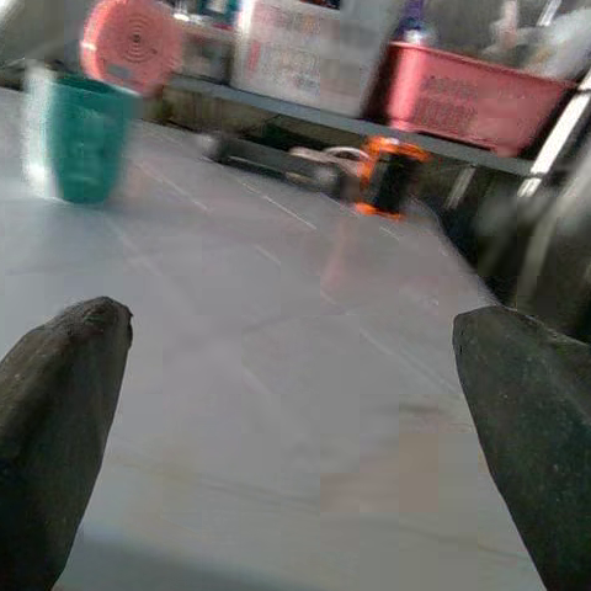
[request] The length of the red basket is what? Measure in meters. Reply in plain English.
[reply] My estimate is 0.263 m.
